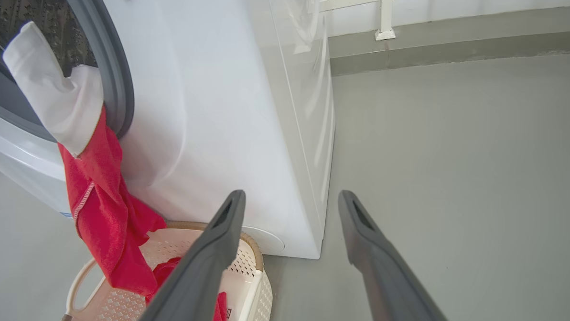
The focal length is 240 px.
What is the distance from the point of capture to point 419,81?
775 millimetres

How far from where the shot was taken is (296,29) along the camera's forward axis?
10.42 inches

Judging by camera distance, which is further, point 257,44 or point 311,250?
point 311,250

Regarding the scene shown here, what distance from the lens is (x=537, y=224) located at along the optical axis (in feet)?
1.252

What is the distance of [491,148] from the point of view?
0.516 meters

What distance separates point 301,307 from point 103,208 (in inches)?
12.78

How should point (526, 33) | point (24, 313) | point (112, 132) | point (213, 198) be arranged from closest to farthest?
1. point (112, 132)
2. point (213, 198)
3. point (24, 313)
4. point (526, 33)

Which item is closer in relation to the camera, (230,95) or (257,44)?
(257,44)

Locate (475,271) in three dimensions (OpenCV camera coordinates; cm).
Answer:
(29.6, 17.3, 35.9)

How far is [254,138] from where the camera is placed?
0.232 meters

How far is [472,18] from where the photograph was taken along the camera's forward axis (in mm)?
888

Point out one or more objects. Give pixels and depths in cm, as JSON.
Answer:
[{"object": "grey floor", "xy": [456, 154], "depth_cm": 52.8}]

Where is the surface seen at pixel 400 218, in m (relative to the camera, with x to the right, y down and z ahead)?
(0.221, 0.113, 0.451)

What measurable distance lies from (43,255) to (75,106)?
68.4 cm

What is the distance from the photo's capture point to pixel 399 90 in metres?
0.767

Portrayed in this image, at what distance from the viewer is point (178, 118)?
0.244m

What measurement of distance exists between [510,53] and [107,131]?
1123mm

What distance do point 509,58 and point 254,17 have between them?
99.3 cm
